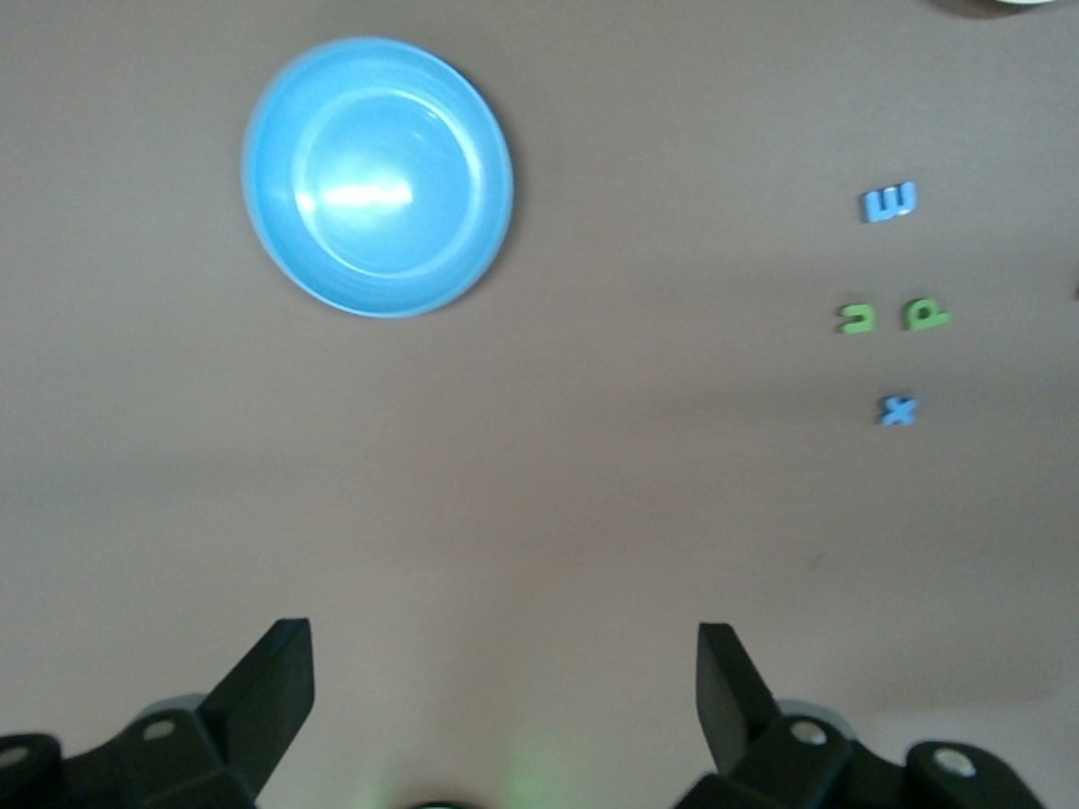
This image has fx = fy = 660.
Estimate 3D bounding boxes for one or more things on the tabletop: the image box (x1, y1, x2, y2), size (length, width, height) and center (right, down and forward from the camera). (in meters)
blue plate: [243, 39, 513, 317]; [0.196, 0.195, 0.021]; [-0.122, -0.170, 0.507] m

